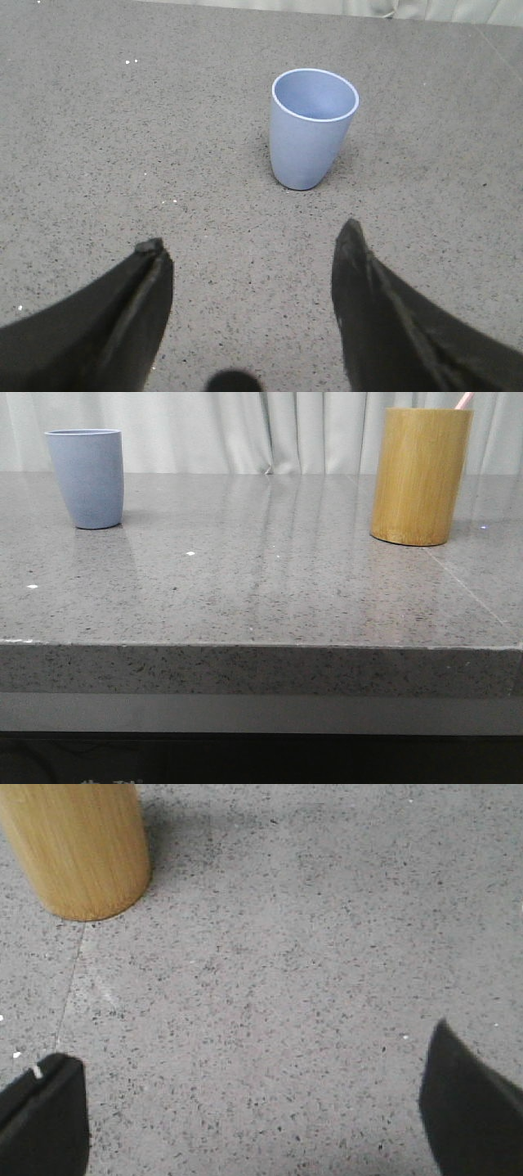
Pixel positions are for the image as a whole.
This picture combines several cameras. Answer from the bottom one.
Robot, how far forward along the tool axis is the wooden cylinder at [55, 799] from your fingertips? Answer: 18.7 centimeters
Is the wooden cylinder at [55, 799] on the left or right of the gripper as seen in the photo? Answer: left
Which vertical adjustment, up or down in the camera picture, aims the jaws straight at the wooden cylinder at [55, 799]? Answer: up
